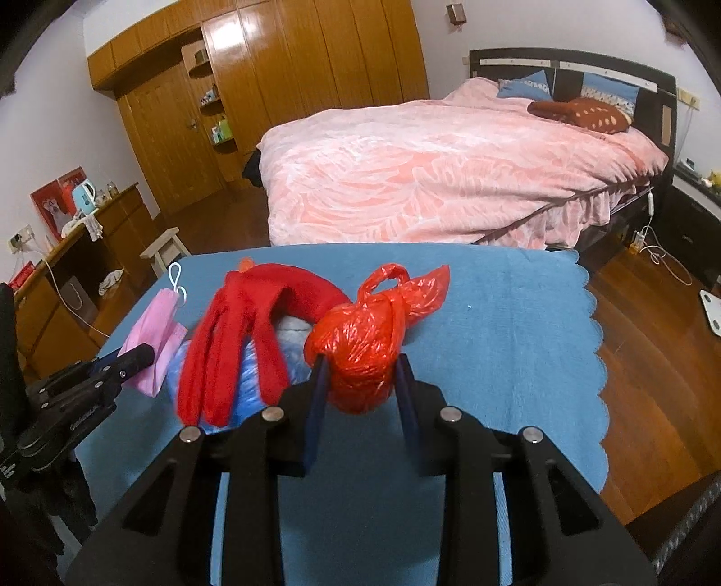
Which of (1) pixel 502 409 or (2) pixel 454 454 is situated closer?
(2) pixel 454 454

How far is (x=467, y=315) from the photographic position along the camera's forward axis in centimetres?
20.8

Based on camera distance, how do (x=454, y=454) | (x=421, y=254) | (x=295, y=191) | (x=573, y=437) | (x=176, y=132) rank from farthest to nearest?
(x=176, y=132) > (x=295, y=191) > (x=421, y=254) > (x=573, y=437) > (x=454, y=454)

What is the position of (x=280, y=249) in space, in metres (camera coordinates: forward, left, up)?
(0.351, 0.107, 0.061)

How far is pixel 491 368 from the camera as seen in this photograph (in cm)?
17.0

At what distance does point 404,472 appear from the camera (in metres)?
0.133

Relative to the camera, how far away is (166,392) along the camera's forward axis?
0.668 feet

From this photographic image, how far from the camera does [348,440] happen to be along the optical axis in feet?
0.508

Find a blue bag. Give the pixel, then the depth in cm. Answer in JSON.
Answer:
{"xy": [246, 383], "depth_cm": 14.7}

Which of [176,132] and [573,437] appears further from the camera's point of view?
[176,132]

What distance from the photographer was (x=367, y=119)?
1.097 m

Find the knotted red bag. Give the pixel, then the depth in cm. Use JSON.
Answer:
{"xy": [365, 343], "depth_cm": 11.7}

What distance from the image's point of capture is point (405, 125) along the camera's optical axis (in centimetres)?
77.6

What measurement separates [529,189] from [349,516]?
60.7cm

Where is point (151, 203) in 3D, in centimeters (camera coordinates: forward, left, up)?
(257.1, 263.4, 116.6)

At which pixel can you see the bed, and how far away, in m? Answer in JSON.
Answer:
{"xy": [428, 180], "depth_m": 0.454}

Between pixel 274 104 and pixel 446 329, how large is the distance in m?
2.946

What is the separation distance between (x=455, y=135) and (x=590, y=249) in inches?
21.76

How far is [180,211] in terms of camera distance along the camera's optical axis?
2.850 metres

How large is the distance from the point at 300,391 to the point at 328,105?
3.094m
